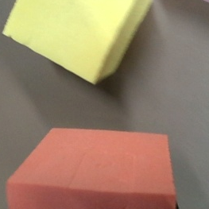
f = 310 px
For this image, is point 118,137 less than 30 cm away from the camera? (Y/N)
Y.
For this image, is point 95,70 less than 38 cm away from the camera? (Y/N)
Y.
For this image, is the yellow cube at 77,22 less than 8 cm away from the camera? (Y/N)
N.
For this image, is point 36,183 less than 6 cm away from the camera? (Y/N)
N.
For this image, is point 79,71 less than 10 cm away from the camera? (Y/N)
N.
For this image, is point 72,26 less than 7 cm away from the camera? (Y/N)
N.
